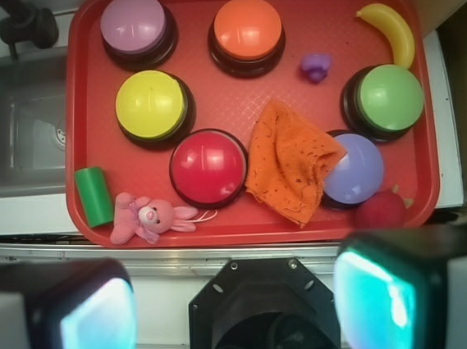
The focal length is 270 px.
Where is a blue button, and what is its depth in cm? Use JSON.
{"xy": [358, 169], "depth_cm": 27.1}
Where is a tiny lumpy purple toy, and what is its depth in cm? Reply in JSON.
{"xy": [315, 66], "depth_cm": 28.6}
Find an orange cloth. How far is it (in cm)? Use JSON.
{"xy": [292, 162], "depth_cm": 27.0}
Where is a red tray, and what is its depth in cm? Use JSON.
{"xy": [235, 101], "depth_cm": 31.2}
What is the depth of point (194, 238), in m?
0.294
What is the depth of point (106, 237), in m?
0.294
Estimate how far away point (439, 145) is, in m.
0.316
